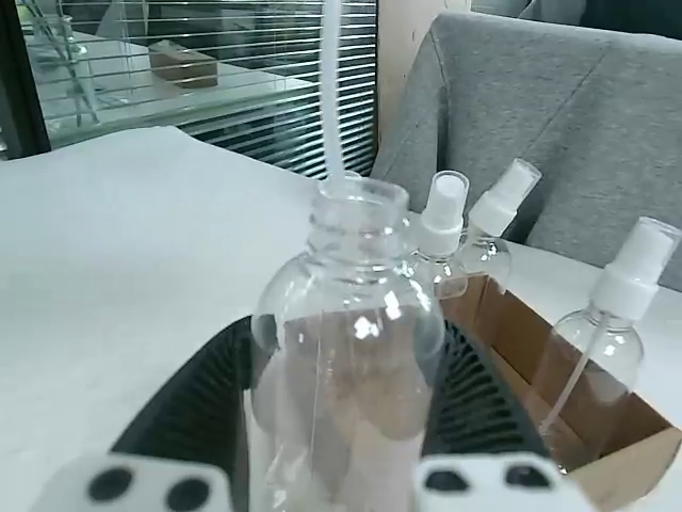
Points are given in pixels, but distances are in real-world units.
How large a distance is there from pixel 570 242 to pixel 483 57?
0.645 ft

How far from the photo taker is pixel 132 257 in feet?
1.530

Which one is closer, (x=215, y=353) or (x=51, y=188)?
(x=215, y=353)

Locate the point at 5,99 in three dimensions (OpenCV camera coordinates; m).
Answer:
(-0.439, -0.199, 0.609)

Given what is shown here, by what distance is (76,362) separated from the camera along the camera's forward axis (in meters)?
0.338

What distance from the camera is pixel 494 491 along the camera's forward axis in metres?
0.070

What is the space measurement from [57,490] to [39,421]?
27.6cm

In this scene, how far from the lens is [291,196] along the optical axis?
0.619 m

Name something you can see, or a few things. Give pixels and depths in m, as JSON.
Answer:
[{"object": "open bottle", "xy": [346, 308], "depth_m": 0.102}]

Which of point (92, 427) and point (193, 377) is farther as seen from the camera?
point (92, 427)

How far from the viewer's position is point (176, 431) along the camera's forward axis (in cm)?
8.6

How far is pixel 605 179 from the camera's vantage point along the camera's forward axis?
426 mm

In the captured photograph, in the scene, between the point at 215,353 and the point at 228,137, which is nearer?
the point at 215,353

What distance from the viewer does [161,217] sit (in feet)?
1.791

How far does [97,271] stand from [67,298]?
4.4 centimetres

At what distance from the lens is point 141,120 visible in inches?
32.91

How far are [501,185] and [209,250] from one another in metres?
0.318

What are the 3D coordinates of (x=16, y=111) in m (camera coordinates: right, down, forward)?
(-0.434, -0.188, 0.622)
